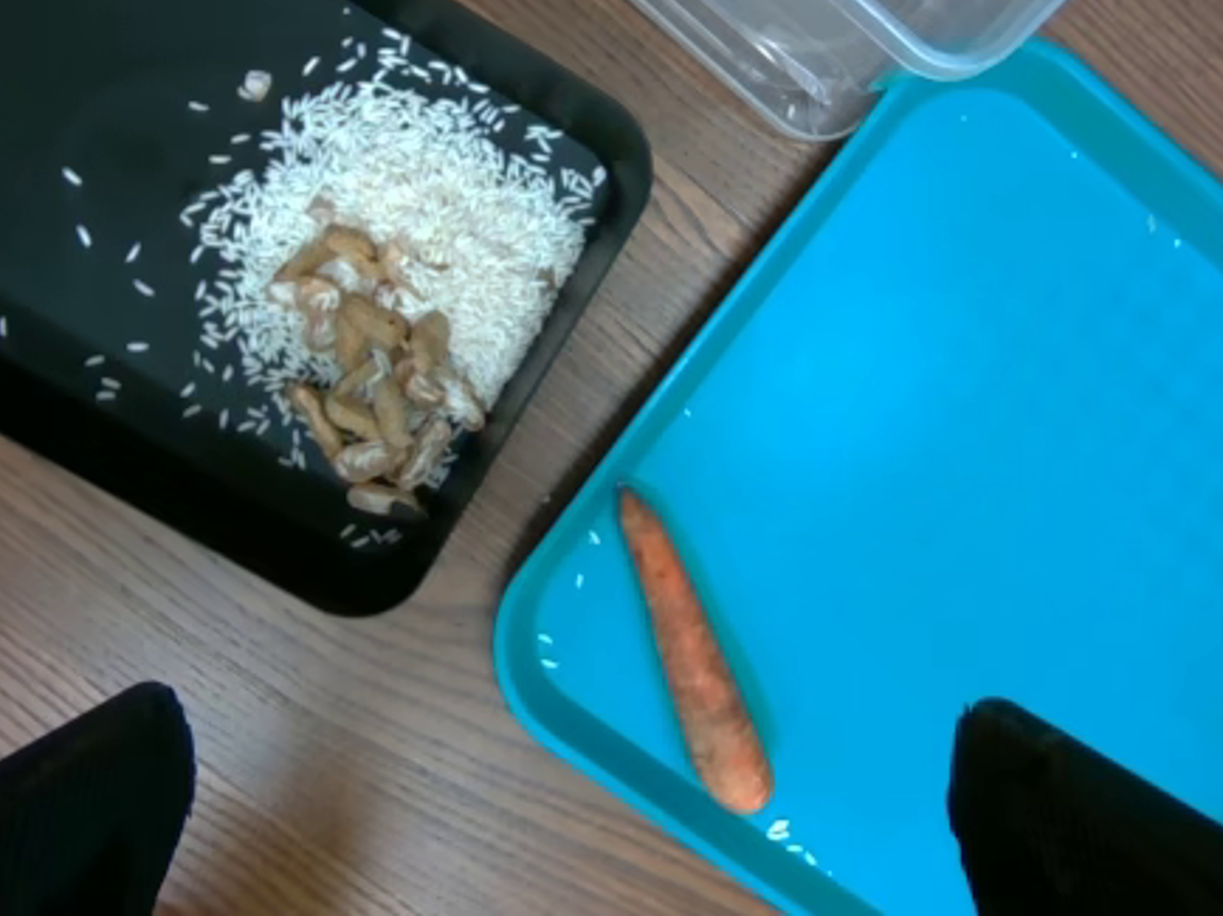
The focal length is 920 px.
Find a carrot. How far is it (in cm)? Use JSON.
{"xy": [725, 748], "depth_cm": 32.2}
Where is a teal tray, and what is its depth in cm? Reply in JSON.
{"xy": [1052, 463], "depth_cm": 34.2}
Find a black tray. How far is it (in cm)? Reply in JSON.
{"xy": [80, 18], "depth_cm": 30.5}
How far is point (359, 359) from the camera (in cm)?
31.3
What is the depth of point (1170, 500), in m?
0.346
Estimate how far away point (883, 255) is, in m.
0.330
